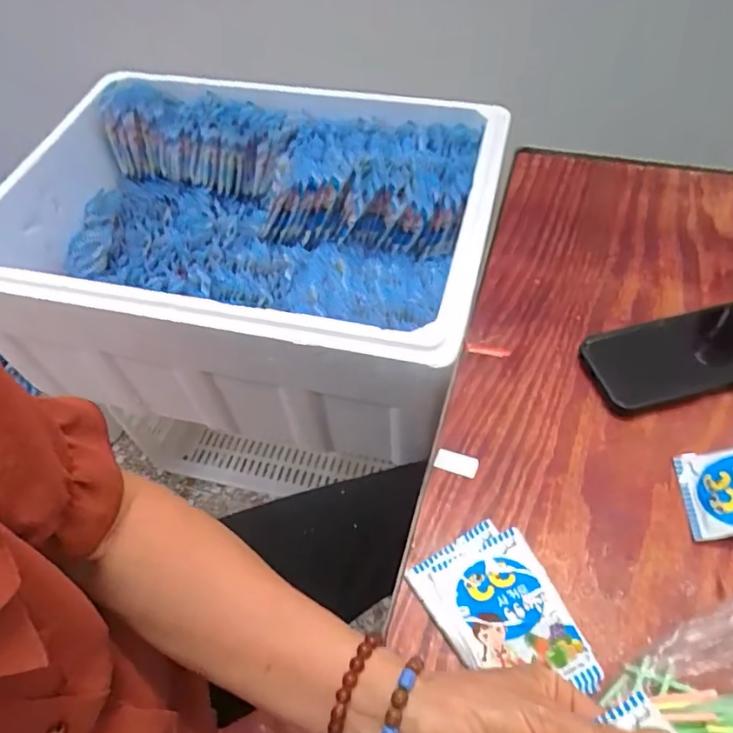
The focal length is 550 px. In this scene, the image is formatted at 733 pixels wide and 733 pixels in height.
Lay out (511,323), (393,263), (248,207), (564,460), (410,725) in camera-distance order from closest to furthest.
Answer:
(410,725), (564,460), (511,323), (393,263), (248,207)

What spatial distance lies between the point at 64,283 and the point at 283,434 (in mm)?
274

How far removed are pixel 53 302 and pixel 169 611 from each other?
0.40 metres

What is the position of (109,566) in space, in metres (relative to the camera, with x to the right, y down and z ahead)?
(-0.148, 0.115, 0.308)

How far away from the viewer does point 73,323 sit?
596 millimetres

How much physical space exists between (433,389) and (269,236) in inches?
14.33

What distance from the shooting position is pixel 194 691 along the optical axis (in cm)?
39.4

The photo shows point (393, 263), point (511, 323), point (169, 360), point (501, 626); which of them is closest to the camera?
point (501, 626)

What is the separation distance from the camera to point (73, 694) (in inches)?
10.74

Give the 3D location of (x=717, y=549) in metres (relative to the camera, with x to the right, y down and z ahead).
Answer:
(0.245, 0.128, 0.369)

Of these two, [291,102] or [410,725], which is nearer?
[410,725]

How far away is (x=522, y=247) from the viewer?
575 mm

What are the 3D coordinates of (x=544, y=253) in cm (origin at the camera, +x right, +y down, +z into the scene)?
(18.0, -11.2, 56.7)

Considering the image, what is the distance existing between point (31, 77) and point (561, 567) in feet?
2.69

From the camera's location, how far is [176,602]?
0.29 metres

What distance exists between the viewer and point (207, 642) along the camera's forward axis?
290mm

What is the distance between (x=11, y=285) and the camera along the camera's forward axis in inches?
22.44

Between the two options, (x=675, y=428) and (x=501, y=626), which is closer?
(x=501, y=626)

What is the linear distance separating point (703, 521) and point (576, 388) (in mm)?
141

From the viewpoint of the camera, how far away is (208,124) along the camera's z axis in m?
0.77

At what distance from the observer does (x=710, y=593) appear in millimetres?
353

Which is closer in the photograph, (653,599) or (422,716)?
(422,716)

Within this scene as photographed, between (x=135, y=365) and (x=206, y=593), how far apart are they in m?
0.41
